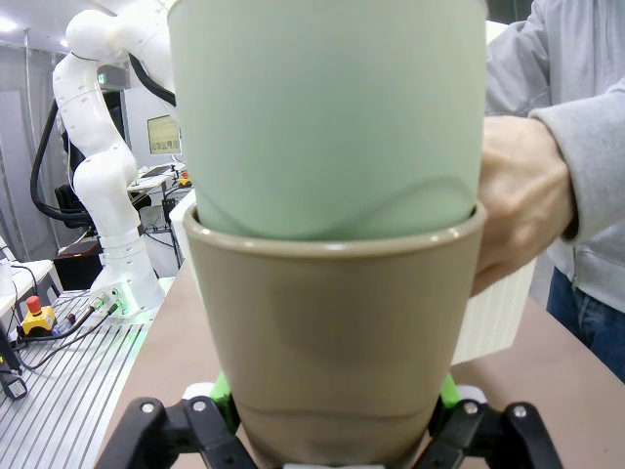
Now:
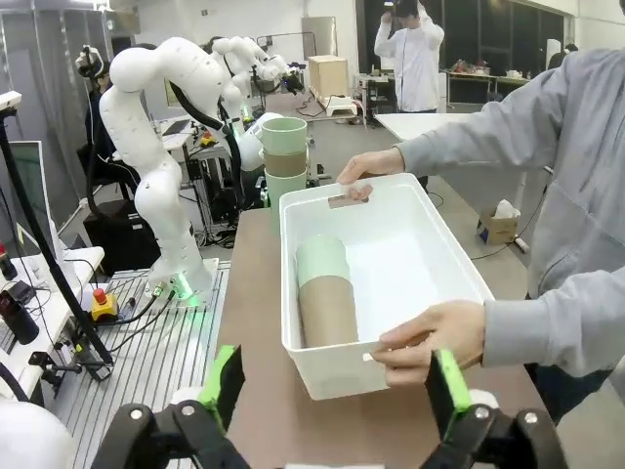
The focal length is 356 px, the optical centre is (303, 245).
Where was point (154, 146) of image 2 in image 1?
[103, 123]
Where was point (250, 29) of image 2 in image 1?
hidden
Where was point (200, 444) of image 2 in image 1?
on the gripper
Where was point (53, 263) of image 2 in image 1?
out of view
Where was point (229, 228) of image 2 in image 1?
hidden
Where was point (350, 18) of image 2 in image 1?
hidden
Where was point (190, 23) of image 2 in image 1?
hidden
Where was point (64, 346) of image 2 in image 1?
out of view
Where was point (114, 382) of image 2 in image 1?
[29, 403]
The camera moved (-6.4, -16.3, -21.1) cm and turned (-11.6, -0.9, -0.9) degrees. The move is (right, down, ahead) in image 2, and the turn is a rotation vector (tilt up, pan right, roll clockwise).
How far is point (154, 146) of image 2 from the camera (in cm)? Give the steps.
Same point in image 1: (103, 123)
Lens distortion: too large to triangulate
Depth ~ 82.3 cm
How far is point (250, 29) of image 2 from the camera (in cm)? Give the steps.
Same point in image 1: hidden, so can't triangulate
Depth ~ 415.7 cm
